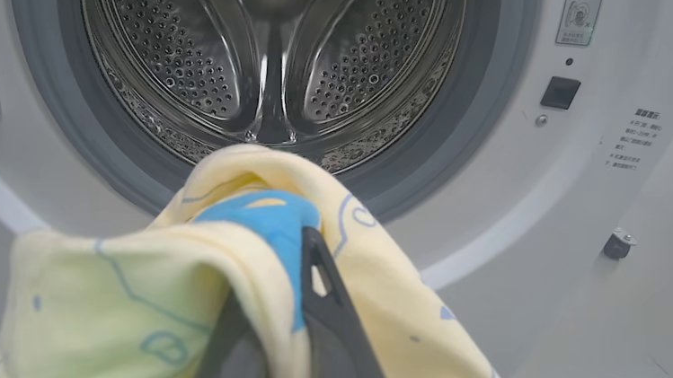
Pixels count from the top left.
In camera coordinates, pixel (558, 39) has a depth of 11.3 in.
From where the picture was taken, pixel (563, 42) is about 11.4 in away.
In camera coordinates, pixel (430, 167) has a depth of 12.9 in.
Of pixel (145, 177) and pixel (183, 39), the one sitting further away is pixel (183, 39).
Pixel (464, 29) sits 11.8 in from the camera.
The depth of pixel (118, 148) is 11.0 in.
